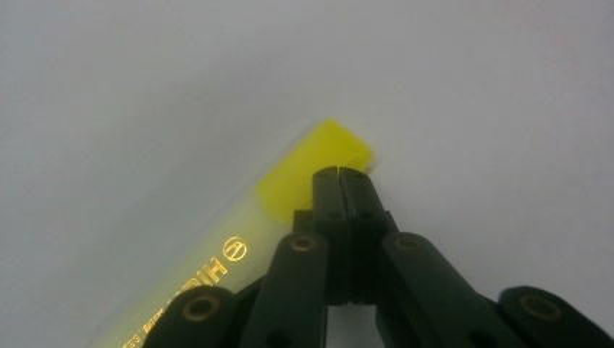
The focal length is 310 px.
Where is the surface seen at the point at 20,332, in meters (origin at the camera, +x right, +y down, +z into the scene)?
(-0.095, 0.053, 0.104)

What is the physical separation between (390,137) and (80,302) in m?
0.13

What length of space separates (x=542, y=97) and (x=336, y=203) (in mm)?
109

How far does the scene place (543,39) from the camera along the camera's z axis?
5.51 inches

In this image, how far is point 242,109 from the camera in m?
0.13

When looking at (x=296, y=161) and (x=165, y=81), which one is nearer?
(x=296, y=161)

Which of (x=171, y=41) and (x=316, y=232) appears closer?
(x=316, y=232)

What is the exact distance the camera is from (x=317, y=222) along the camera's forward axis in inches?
2.99

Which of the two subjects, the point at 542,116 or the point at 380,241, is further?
the point at 542,116

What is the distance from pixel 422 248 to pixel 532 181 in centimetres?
7.6

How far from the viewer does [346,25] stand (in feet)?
0.48

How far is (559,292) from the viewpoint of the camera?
0.10 meters

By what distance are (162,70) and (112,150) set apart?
4.2 centimetres

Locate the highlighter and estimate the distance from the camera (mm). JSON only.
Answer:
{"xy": [290, 189], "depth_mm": 100}

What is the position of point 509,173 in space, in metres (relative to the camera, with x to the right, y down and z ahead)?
(0.077, 0.000, 0.118)

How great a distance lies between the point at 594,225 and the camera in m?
0.11

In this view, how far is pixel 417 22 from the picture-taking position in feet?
0.48

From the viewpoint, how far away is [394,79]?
13.5 cm
